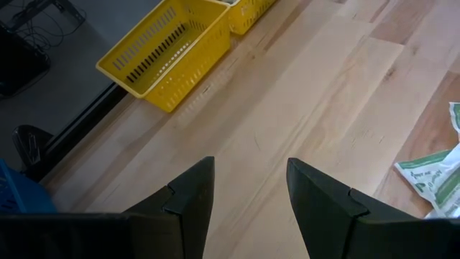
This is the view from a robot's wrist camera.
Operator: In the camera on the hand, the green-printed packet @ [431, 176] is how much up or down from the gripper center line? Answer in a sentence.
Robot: Seen from the wrist camera, the green-printed packet @ [431, 176] sits off the gripper axis vertically, at 3.8 cm down.
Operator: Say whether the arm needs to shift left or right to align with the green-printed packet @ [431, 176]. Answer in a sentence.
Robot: Relative to the gripper, the green-printed packet @ [431, 176] is on the right.
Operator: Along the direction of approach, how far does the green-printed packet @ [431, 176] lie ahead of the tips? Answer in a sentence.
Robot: The remaining forward travel before the fingers are even with the green-printed packet @ [431, 176] is 6.0 cm.
